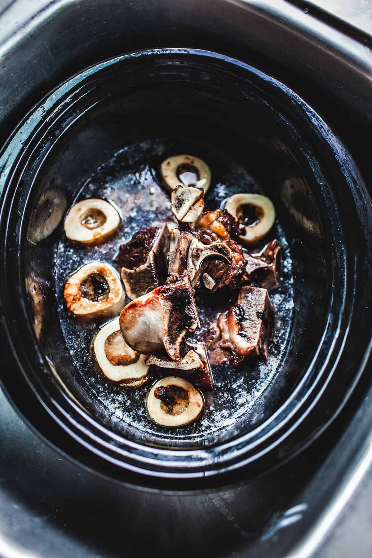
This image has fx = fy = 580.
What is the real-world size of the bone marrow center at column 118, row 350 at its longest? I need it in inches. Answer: About 1.1 in
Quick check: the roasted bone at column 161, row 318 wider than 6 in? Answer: No
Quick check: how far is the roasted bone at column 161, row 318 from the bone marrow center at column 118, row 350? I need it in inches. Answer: About 2.2 in
